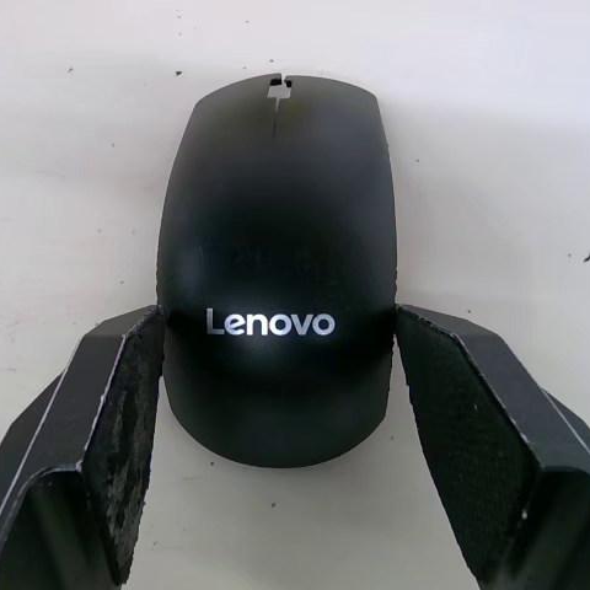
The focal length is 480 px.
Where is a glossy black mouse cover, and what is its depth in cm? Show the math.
Location: (277, 240)
Edges: (157, 266), (395, 275)
Size in pixels = √((395 - 157)² + (275 - 266)²) = 238 px
True size ≈ 5.0 cm
Distance = focal length × true size / size in pixels = 480 × 5.0 / 238 = 10.1 cm
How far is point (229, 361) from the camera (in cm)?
9.3
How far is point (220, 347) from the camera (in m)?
0.094
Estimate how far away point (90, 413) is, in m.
0.060
